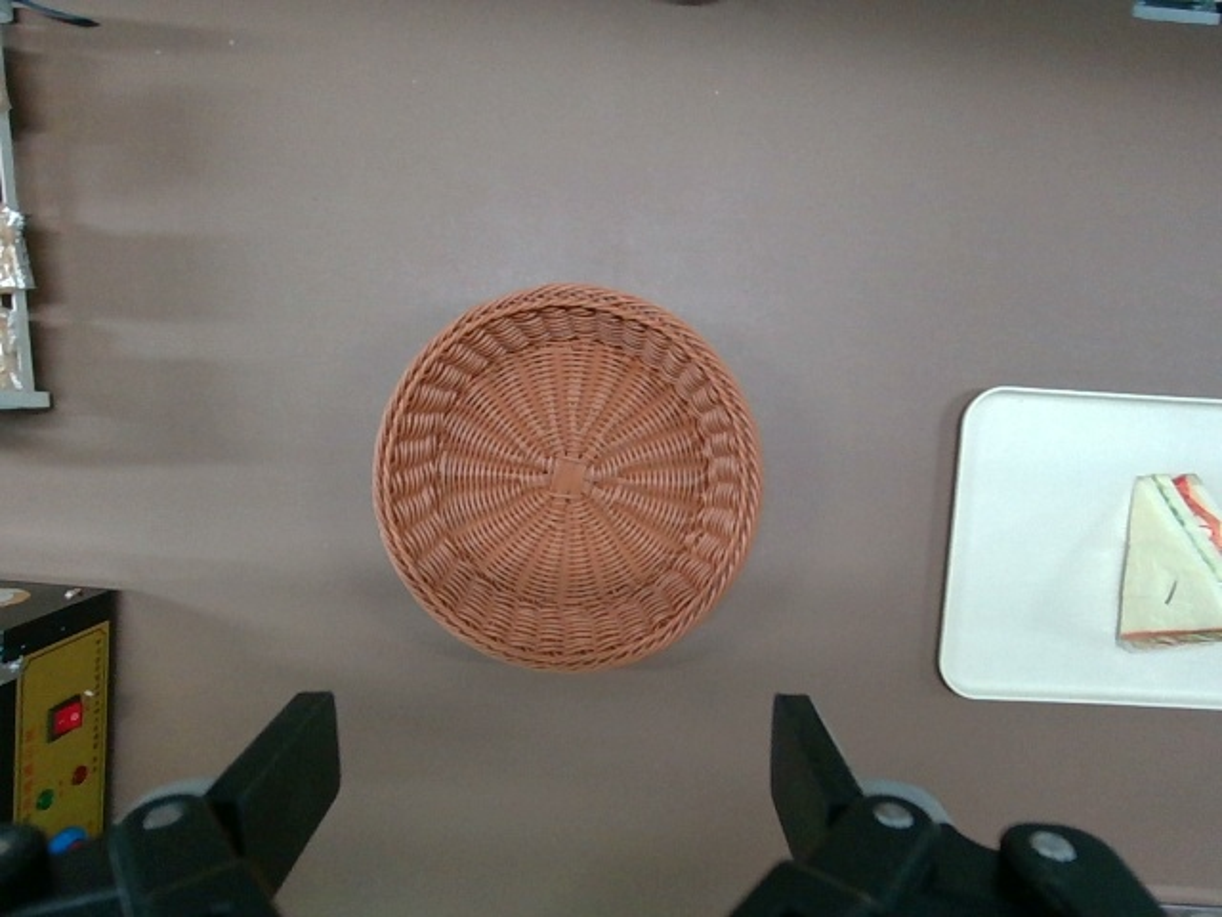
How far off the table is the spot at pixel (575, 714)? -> About 0.0 cm.
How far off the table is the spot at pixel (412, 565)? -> About 5.2 cm.
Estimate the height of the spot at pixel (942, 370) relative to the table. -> About 0.0 cm.
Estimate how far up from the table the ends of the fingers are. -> About 45.4 cm.
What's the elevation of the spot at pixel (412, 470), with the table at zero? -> About 3.3 cm.
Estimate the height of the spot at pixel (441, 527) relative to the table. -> About 1.8 cm.
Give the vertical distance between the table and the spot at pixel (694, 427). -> About 1.8 cm.
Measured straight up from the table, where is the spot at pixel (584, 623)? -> About 2.7 cm.
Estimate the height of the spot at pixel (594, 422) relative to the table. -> About 1.5 cm.
